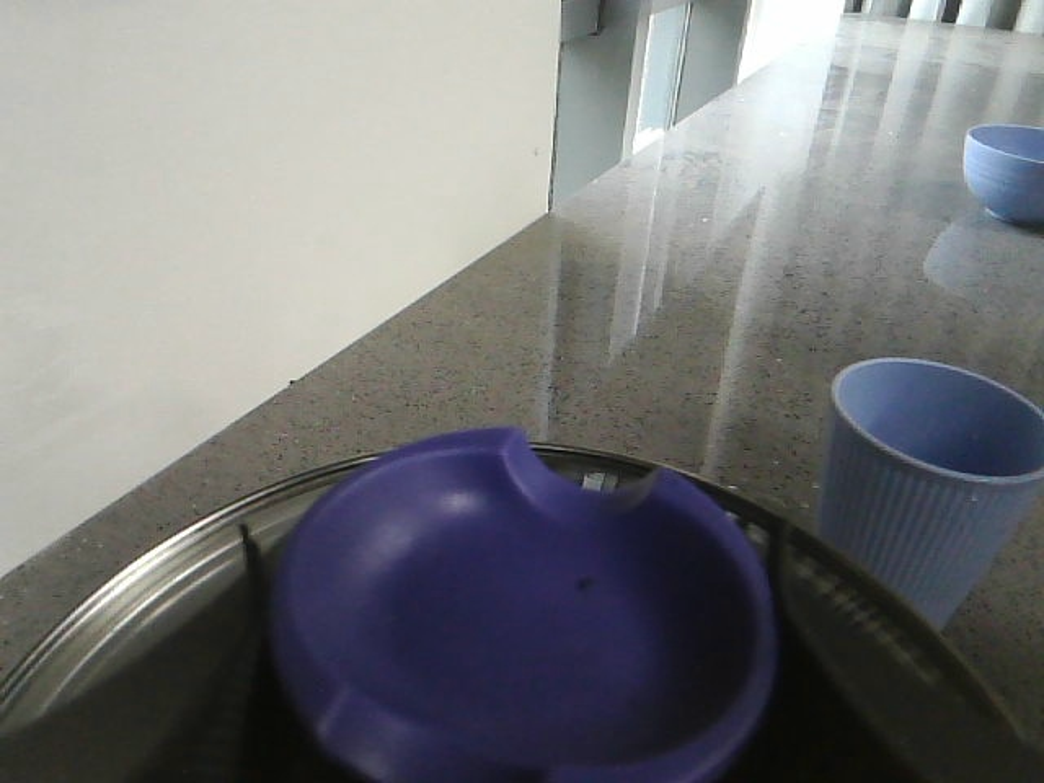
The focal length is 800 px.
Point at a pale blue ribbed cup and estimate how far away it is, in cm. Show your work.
Position in the image: (933, 472)
Edges: (833, 410), (1010, 533)
Size in the image = √((1010 - 833)² + (533 - 410)²) = 216 px
True size ≈ 7.6 cm
Distance = focal length · true size / size in the image = 800 · 7.6 / 216 = 28.1 cm
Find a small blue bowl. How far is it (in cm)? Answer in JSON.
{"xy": [1002, 154], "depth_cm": 75.2}
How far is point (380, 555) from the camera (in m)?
0.094
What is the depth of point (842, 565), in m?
0.162
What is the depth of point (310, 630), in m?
0.081
